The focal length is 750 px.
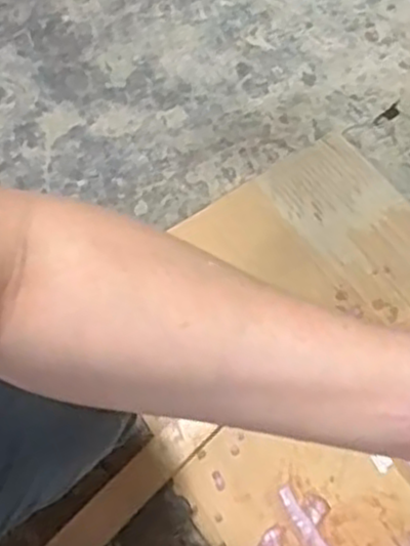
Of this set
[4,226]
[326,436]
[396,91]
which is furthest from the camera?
[396,91]

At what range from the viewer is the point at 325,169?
830 mm

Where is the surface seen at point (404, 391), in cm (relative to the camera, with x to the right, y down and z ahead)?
(8.6, 5.0, 34.5)

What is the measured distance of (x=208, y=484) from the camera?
0.69 meters

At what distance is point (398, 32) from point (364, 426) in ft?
2.36

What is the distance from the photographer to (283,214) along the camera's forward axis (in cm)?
80.1

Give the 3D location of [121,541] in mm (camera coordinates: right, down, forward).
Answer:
(-70, 218, 669)

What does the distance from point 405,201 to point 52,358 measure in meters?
0.59

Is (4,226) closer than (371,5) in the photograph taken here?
Yes

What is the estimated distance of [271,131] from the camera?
0.86m

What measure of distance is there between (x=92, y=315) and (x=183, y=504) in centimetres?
41.5

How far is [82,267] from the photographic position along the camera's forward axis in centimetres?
30.8

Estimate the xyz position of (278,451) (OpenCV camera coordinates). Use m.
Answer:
(0.064, 0.153, 0.705)

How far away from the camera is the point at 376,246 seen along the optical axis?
2.598ft

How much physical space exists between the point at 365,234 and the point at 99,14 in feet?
1.43

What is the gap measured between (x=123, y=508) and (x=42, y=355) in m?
0.40

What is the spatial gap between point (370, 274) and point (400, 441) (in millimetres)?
440

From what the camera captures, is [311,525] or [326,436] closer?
[326,436]

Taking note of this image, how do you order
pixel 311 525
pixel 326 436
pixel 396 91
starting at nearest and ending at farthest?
pixel 326 436 < pixel 311 525 < pixel 396 91

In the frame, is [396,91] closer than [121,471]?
No

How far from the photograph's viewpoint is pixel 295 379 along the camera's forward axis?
33.6 cm

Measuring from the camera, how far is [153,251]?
1.064ft

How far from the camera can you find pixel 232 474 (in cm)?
69.9
